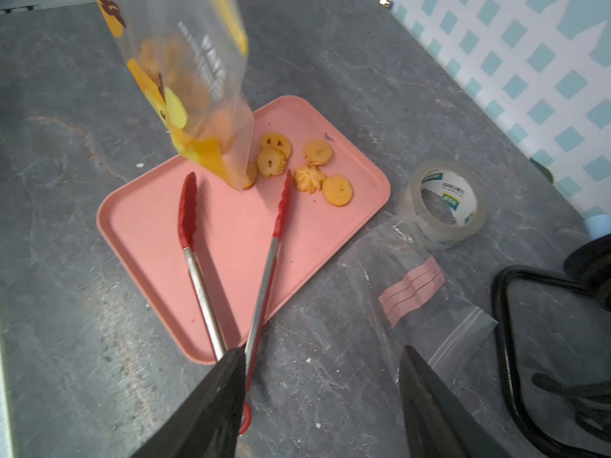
How far in front of the tool tip does the tape roll at (442, 203) sit along the gripper's pointing direction, ignoring sideways offset? Use a full sentence.

The forward offset of the tape roll at (442, 203) from the gripper's fingertips along the gripper's axis is 28.4 centimeters.

How much do the fingers need to go left or right to get in line with the tape roll at (442, 203)? Use a full sentence.

Measured left/right from the fingertips, the tape roll at (442, 203) sits 17.0 centimeters to the right.

Side of the pink tray at (152, 237) with respect to the end effector: left or right? Use a full sentence.

With the gripper as reference, the pink tray at (152, 237) sits to the left.

How far is it, along the gripper's heading, from the fingertips to the pink tray at (152, 237)? Use a full sentence.

Ignoring sideways offset, the pink tray at (152, 237) is ahead of the fingertips along the gripper's pointing direction by 18.6 centimeters.

